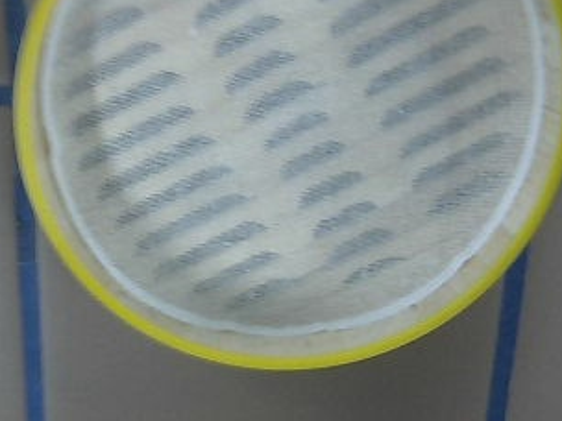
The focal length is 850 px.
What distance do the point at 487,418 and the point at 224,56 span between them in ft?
0.773

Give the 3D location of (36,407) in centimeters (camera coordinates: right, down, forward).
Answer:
(-12.9, 10.4, 44.0)

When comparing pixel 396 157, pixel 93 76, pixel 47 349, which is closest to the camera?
pixel 93 76

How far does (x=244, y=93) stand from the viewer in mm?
380

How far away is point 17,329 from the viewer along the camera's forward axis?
1.401ft

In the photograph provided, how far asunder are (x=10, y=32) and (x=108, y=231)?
10.4 cm

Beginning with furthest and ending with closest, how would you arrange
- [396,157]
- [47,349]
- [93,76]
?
[47,349] > [396,157] > [93,76]

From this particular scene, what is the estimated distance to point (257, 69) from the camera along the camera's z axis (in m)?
0.377

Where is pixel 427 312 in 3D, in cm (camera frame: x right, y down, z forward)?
(6.6, 4.6, 40.0)

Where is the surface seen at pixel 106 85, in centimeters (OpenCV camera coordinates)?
(-7.7, -5.5, 37.0)

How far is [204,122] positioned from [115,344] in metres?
0.131

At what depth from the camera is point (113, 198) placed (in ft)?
1.274

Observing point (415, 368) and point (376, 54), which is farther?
point (415, 368)

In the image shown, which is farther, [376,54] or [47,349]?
[47,349]

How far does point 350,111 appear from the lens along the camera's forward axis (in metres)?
0.387

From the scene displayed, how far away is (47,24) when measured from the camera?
0.352 meters

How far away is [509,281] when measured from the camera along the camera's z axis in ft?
1.451

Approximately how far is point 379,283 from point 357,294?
0.011 metres

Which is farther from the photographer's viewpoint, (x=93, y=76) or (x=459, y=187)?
(x=459, y=187)

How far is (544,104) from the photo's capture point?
15.02 inches

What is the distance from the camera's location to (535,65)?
0.377m

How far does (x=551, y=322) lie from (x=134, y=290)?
0.210 m

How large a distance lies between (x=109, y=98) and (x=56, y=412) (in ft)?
0.580
